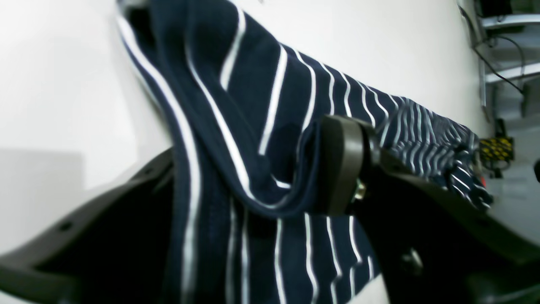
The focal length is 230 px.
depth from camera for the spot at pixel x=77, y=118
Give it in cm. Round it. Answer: 9
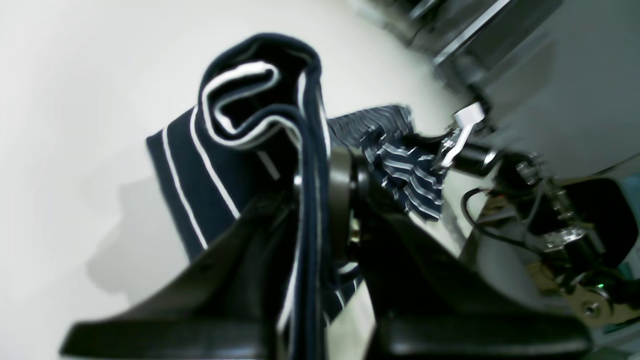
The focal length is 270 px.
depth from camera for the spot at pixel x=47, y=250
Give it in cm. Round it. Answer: 16
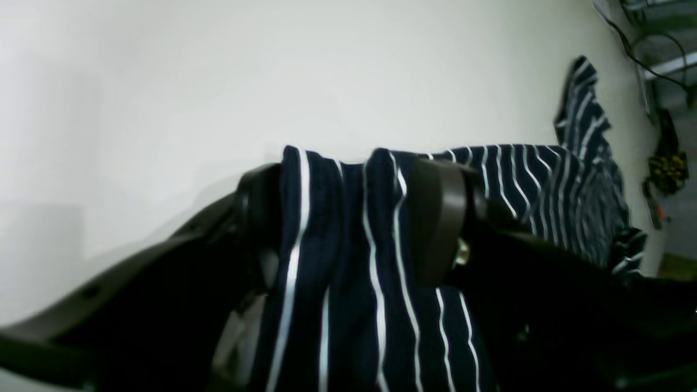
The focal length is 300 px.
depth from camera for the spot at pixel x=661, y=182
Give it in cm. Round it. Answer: 91
